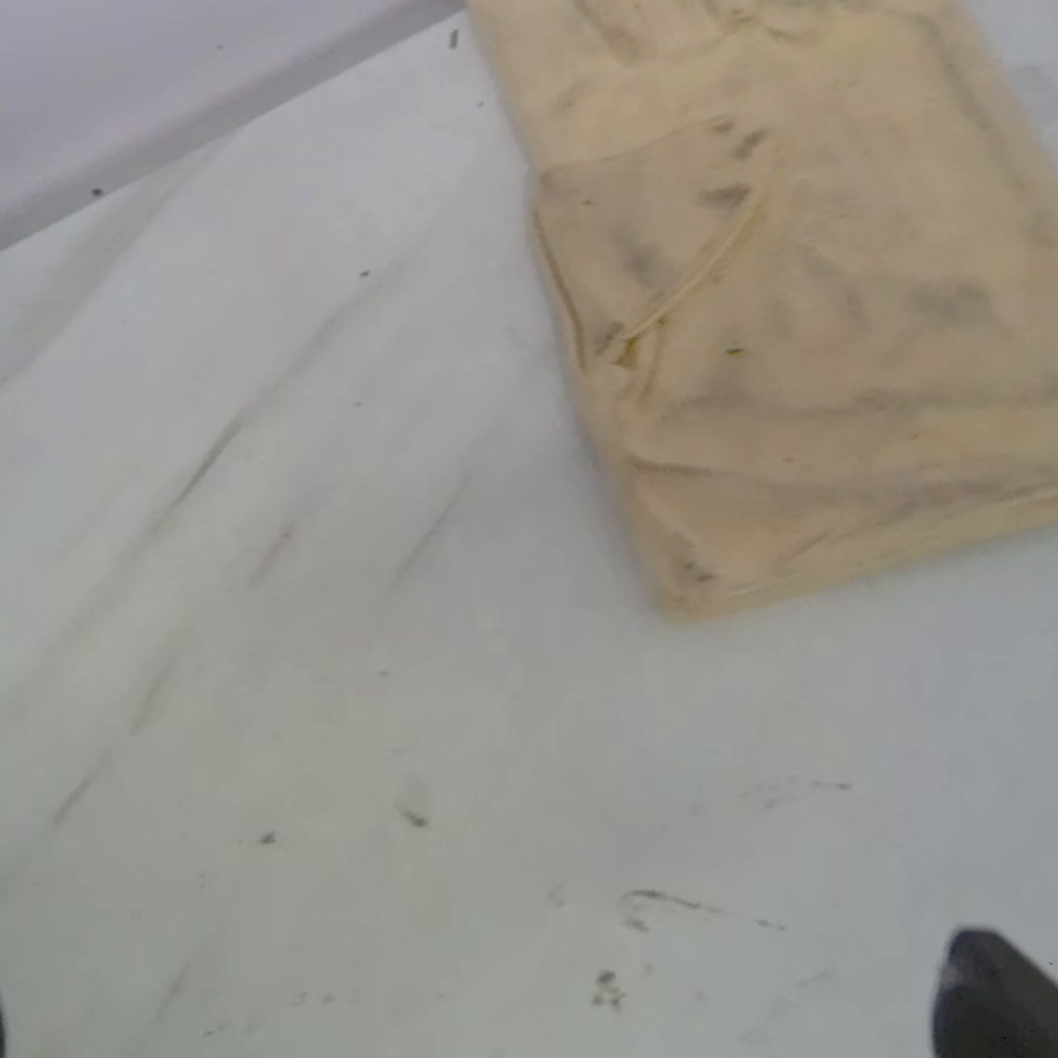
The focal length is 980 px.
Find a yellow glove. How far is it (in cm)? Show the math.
Position in the image: (819, 229)
Endpoints: (542, 266), (1034, 131)
Span in the image = √((1034 - 542)² + (266 - 131)²) = 510 px
True span ≈ 13.5 cm
Distance = focal length · true span / span in the image = 980 · 13.5 / 510 = 25.9 cm
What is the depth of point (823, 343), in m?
0.251
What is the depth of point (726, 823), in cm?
21.6
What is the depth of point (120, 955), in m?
0.234
